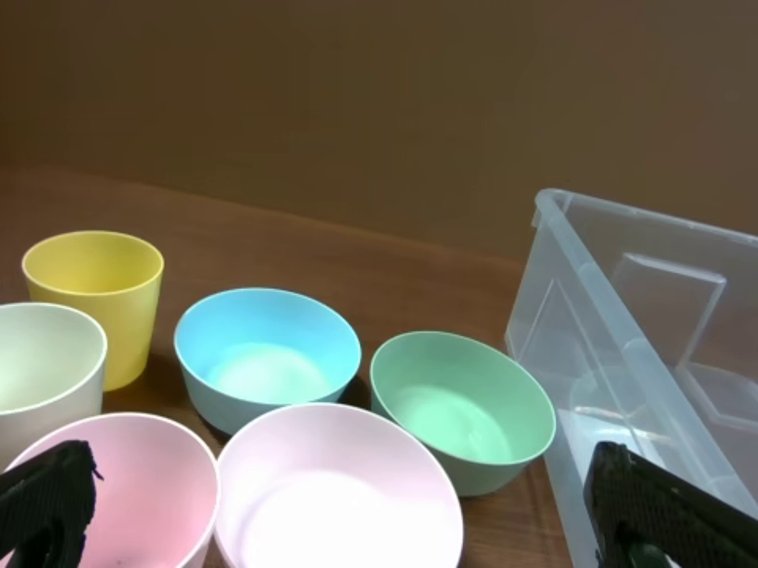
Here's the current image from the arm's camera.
If the image centre were the origin and the x-axis pointed right, would the yellow cup's x value be positive or negative?
Negative
If the yellow cup were slid straight up to the top edge of the photo, would it still be in the right half?
No
